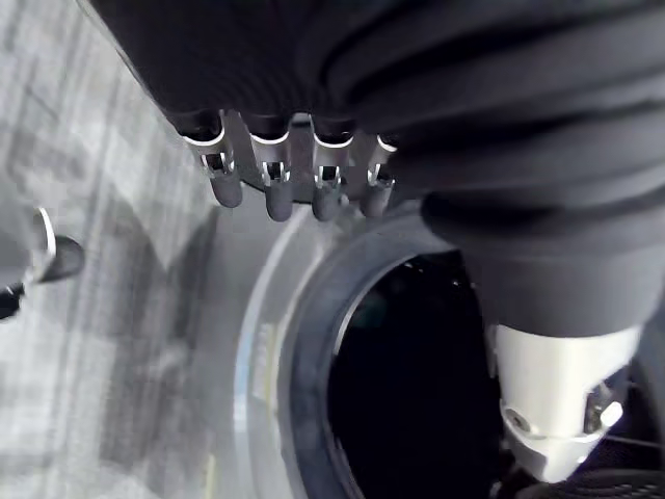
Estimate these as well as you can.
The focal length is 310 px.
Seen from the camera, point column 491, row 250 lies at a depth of 6.9cm.
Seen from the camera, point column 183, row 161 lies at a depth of 58.4cm.
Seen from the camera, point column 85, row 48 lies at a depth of 49.8cm.
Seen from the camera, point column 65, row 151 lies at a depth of 47.4cm.
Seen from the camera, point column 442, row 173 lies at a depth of 6.6cm.
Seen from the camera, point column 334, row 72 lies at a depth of 6.3cm.
